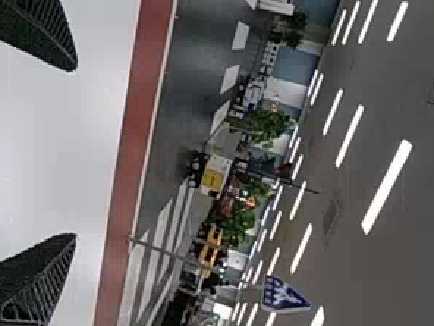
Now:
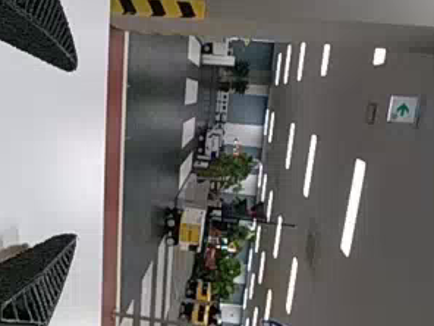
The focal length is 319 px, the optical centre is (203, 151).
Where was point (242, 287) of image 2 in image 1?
[253, 239]
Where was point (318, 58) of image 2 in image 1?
[389, 19]
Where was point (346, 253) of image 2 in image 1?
[366, 231]
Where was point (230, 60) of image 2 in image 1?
[289, 9]
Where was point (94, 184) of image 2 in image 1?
[116, 107]
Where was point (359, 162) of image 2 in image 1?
[405, 143]
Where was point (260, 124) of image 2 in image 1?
[305, 83]
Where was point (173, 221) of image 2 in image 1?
[199, 164]
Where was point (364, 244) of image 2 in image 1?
[388, 226]
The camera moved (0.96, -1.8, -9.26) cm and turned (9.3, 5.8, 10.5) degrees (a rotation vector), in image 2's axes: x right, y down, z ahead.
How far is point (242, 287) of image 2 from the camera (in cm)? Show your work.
Same point in image 1: (253, 239)
Lens distortion: small
With the camera's turn undone = (253, 239) rotated by (-9.3, -5.8, -10.5) degrees = (243, 288)
Shift in x = 243 − 242 = 1 px, too small to triangulate
Depth ≈ 1095.8 cm
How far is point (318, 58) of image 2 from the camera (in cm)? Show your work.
Same point in image 1: (389, 19)
Lens distortion: small
With the camera's turn undone = (389, 19) rotated by (-9.3, -5.8, -10.5) degrees = (320, 56)
Shift in x = 320 − 318 = 2 px, too small to triangulate
Depth ≈ 661.1 cm
